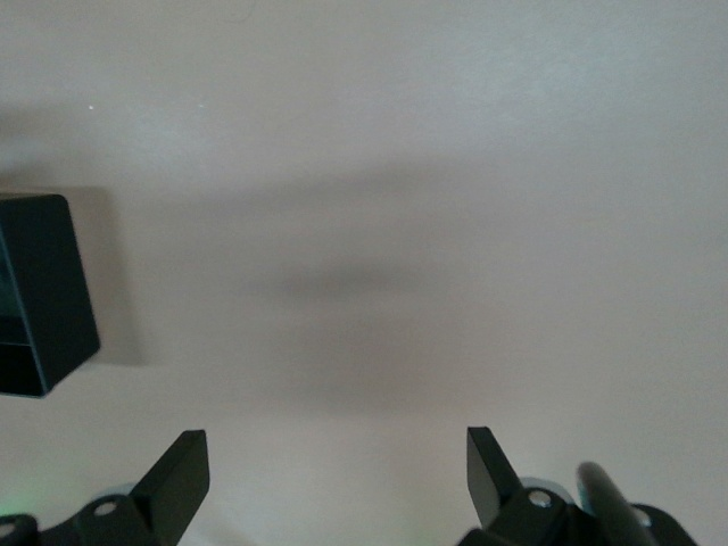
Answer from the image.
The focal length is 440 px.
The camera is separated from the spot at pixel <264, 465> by 64.4 centimeters.
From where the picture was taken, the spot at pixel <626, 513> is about 9.7 centimeters away.
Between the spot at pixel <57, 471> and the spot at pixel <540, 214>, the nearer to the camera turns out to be the spot at pixel <540, 214>.
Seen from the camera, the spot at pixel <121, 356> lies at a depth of 62.5 centimeters.
